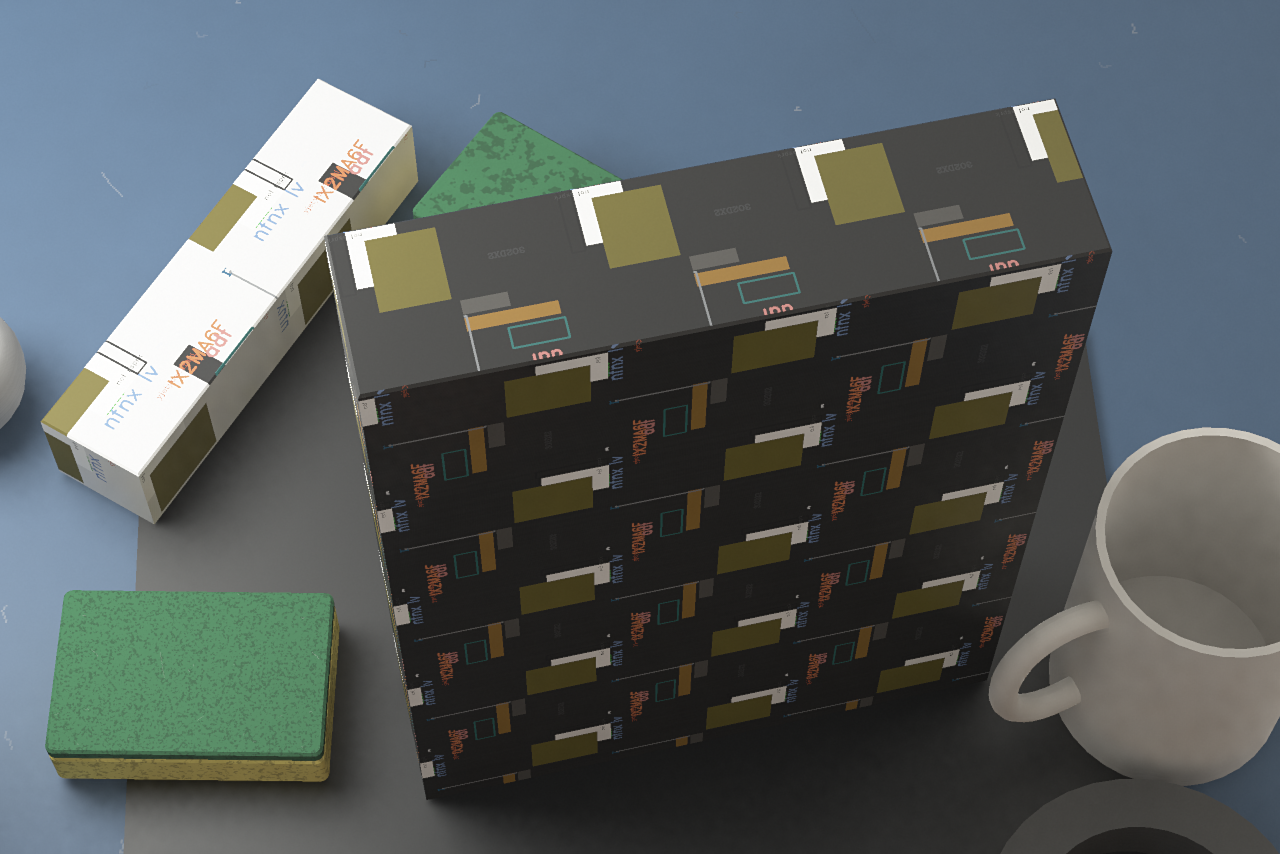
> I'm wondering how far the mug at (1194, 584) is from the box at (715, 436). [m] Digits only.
0.297
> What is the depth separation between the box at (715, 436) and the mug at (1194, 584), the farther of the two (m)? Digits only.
0.227
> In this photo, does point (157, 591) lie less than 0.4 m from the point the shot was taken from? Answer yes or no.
no
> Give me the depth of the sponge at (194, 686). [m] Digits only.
0.955
